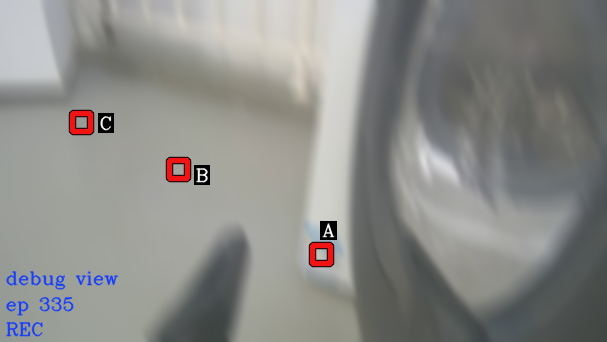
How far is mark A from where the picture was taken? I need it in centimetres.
65.2

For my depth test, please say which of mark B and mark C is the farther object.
mark C

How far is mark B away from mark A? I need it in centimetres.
54.0

